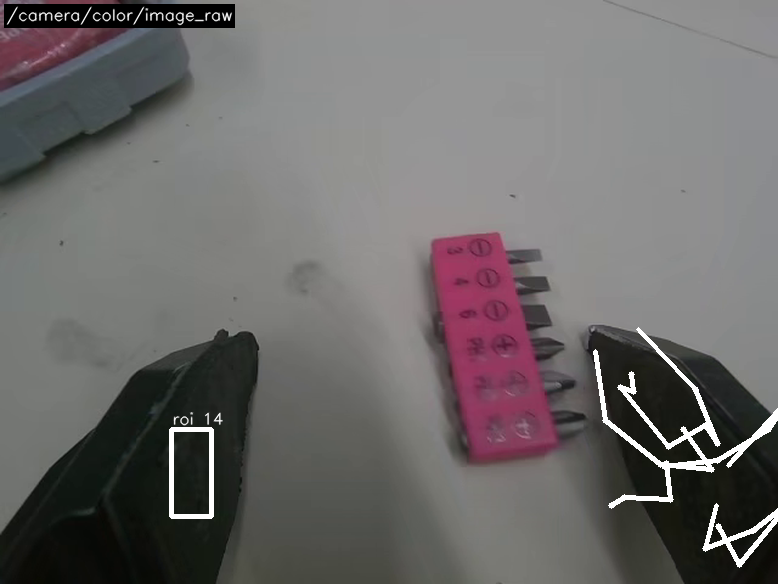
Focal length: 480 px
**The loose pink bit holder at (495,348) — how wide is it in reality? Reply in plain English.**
The loose pink bit holder at (495,348): about 1.6 centimeters.

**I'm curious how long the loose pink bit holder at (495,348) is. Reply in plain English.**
I make the loose pink bit holder at (495,348) about 4.7 centimeters.

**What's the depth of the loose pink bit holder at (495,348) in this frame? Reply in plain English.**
About 9.2 centimeters from the camera.

